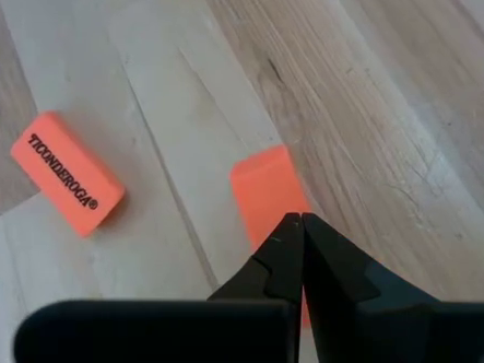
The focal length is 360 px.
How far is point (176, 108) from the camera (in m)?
0.137
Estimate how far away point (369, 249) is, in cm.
11.5
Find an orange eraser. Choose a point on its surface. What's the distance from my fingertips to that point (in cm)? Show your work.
Where the fingertips would meet: at (303, 229), depth ≈ 10.9 cm
Orange eraser: at (77, 182), depth ≈ 12.9 cm
Forward = object depth - fingertip depth = 12.9 - 10.9 = 2.0 cm
Right of the fingertips ≈ -8.0 cm
Down from the fingertips ≈ -1.4 cm
Straight-line distance = √(forward² + right² + down²) = √(2.0² + (-8.0)² + (-1.4)²) = 8.4 cm
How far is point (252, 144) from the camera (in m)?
0.129
